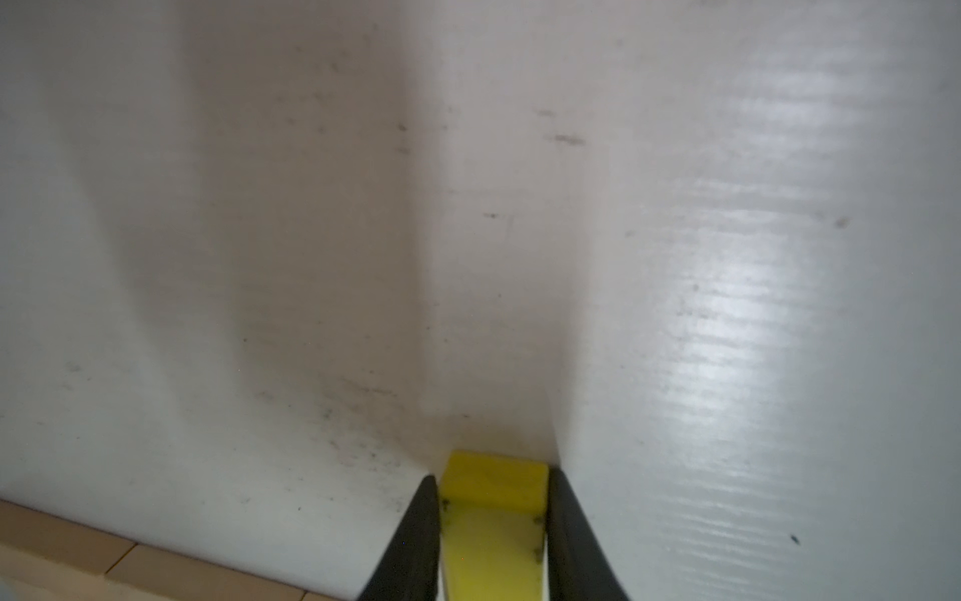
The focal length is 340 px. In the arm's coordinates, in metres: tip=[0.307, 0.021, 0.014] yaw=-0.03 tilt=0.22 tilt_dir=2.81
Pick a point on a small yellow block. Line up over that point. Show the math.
Small yellow block: at (494, 482)
Where the gripper would land: (488, 487)
Offset right in the image ≈ 0.002 m
Offset up in the image ≈ 0.006 m
Image right, in the arm's axes = (cos(yaw), sin(yaw)) = (cos(-0.03), sin(-0.03)) = (1.000, -0.030)
Image up, in the arm's axes = (-sin(yaw), cos(yaw)) = (0.030, 1.000)
Move = offset right × image right + offset up × image up = 0.002 × (1.000, -0.030) + 0.006 × (0.030, 1.000) = (0.002, 0.006) m
Goal = tip + move = (0.307, 0.021) + (0.002, 0.006) = (0.309, 0.027) m
Length of the move = √(0.002² + 0.006²) = 0.006 m
Lined up before moving (within 0.02 m)? 0.006 < 0.02, so yes
